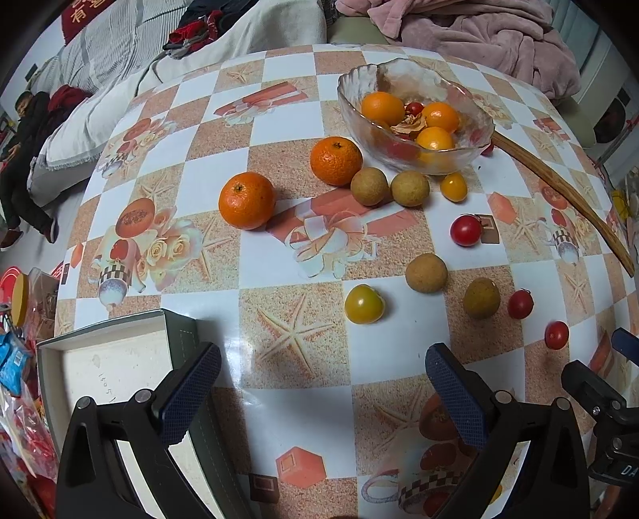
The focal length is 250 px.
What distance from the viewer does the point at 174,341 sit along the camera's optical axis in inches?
4.50

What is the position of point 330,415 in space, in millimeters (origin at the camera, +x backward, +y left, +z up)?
(-128, -5, -84)

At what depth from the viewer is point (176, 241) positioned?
6.58 inches

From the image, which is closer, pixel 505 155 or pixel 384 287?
pixel 384 287

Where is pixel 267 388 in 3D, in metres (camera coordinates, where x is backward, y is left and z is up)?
(-0.134, 0.033, -0.069)

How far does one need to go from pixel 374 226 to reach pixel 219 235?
0.362 feet

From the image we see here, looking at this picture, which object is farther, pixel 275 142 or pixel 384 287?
pixel 275 142

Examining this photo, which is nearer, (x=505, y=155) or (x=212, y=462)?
(x=212, y=462)

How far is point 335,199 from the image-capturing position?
6.71 inches

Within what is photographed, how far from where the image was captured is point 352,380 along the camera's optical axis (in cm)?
13.4

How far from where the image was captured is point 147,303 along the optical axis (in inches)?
6.05

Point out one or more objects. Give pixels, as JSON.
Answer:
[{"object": "open box", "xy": [108, 371]}, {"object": "glass bowl", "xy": [473, 145]}]

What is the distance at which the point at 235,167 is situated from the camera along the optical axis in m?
0.185

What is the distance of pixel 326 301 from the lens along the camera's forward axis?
0.488ft

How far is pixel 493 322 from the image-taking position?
138 mm

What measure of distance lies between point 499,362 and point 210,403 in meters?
0.193

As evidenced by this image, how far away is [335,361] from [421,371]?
0.054 meters

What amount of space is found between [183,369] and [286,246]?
0.103 metres
